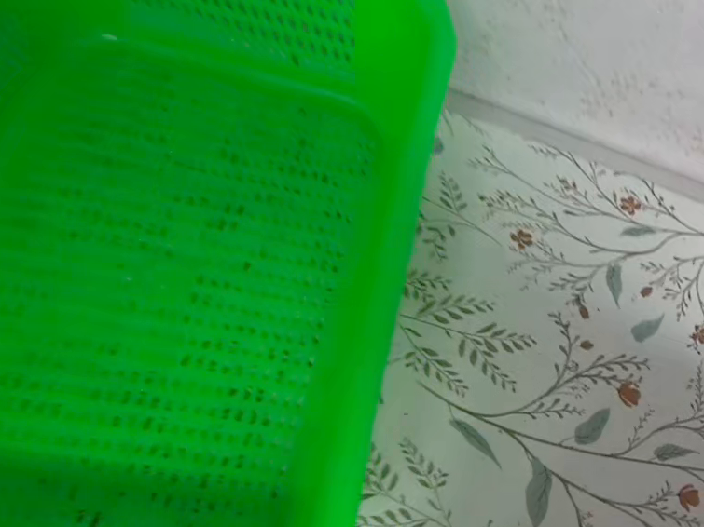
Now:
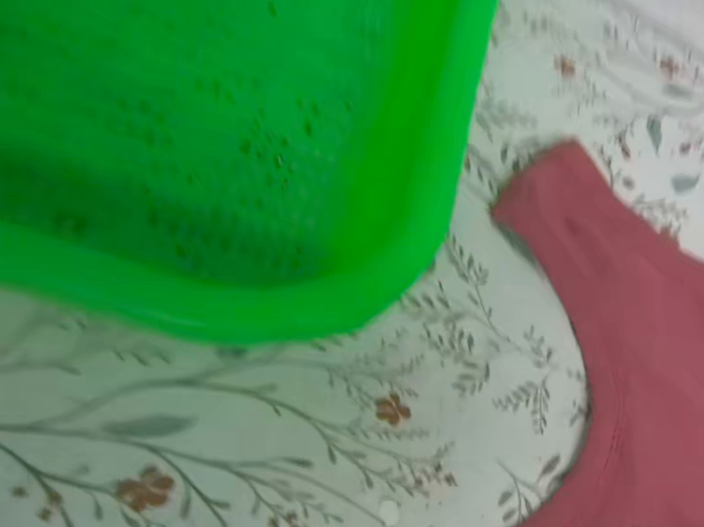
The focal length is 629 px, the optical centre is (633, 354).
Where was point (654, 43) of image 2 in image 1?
[613, 184]
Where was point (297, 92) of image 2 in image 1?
[270, 343]
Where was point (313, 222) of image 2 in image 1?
[287, 466]
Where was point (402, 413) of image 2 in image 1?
out of view
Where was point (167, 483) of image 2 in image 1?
out of view
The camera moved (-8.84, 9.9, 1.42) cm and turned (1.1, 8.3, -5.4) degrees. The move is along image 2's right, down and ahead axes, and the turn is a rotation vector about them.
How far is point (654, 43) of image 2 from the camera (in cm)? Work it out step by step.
Match in image 1: (613, 184)
Lens distortion: small, but non-square pixels can throw off triangulation
Estimated depth ≈ 46.1 cm
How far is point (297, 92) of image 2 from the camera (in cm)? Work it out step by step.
Match in image 1: (270, 343)
Lens distortion: small, but non-square pixels can throw off triangulation
Estimated depth ≈ 30.7 cm
